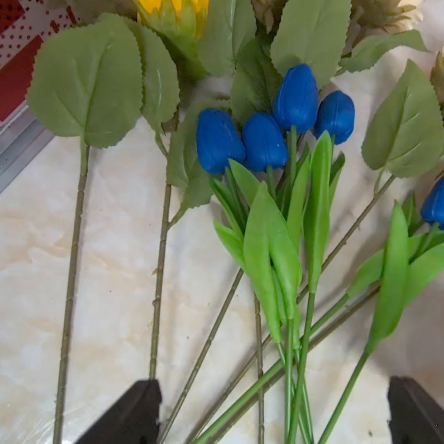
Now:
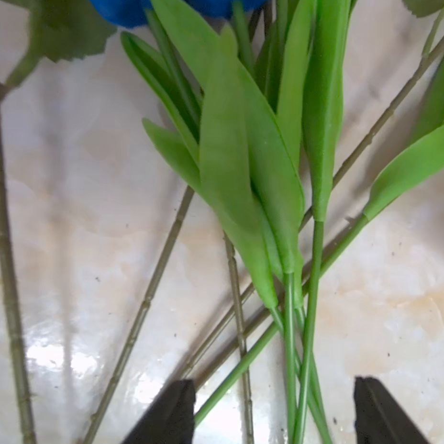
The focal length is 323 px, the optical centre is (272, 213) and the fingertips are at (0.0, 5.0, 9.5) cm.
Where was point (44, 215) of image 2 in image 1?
[167, 293]
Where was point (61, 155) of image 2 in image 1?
[179, 261]
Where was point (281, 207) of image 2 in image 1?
[286, 273]
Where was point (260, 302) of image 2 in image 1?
[273, 349]
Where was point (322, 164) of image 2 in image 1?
[314, 256]
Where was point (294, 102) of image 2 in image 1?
[298, 218]
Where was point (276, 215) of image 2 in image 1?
[283, 277]
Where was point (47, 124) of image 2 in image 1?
[177, 243]
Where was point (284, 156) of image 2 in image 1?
[290, 244]
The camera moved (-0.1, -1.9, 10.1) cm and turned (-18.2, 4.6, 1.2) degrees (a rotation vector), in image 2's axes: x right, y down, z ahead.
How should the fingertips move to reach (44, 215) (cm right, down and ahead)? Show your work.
Same point in image 1: (167, 293)
Lens distortion: small
Corrected for the turn = (167, 293) rotated by (18.2, -4.6, -1.2) degrees = (141, 192)
Disparity in x = 141 - 44 = 97 px
Pixels from centre = 141 - 272 = -131 px
Depth = (focal length * move right - pixels from centre * move ahead) / disparity = (323 * (-0.1) - (-131) * 10.1) / 97 = (-32.3 - (-1323.1)) / 97 = 1290.8 / 97 = 13.3 cm
Right of the camera = (x - centre x) * depth / focal length = (44 - 272) * 13.3 / 323 = -9.4 cm
Down from the camera = (y - centre y) * depth / focal length = (215 - 213) * 13.3 / 323 = 0.1 cm
Offset = (right, down, depth) - fingertips = (-9.4, 0.1, 13.3) - (0.0, 5.0, 9.5) = (-9.4, -4.9, 3.8) cm
Between the fingers? no
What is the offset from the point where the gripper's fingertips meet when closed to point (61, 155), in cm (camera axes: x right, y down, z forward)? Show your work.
Same point in image 1: (179, 261)
Lens distortion: small
Corrected for the turn = (179, 261) rotated by (18.2, -4.6, -1.2) degrees = (150, 160)
Disparity in x = 150 - 61 = 89 px
Pixels from centre = 150 - 272 = -122 px
Depth = (focal length * move right - pixels from centre * move ahead) / disparity = (323 * (-0.1) - (-122) * 10.1) / 89 = (-32.3 - (-1232.2)) / 89 = 1199.9 / 89 = 13.5 cm
Right of the camera = (x - centre x) * depth / focal length = (61 - 272) * 13.5 / 323 = -8.8 cm
Down from the camera = (y - centre y) * depth / focal length = (155 - 213) * 13.5 / 323 = -2.4 cm
Offset = (right, down, depth) - fingertips = (-8.8, -2.4, 13.5) - (0.0, 5.0, 9.5) = (-8.8, -7.4, 4.0) cm
Between the fingers? no
